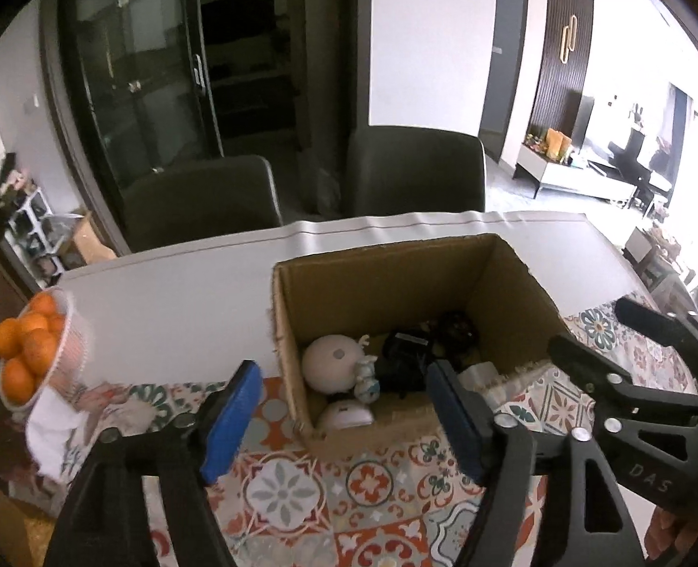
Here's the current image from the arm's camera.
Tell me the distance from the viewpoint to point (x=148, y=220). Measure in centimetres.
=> 50.5 cm
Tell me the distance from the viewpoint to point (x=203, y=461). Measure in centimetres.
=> 6.0 cm
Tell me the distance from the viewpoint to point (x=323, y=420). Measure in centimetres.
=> 26.2 cm
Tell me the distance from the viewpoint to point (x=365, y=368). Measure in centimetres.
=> 28.1 cm
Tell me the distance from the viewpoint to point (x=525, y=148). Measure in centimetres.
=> 201.6 cm
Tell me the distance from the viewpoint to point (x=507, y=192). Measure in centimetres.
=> 215.4 cm
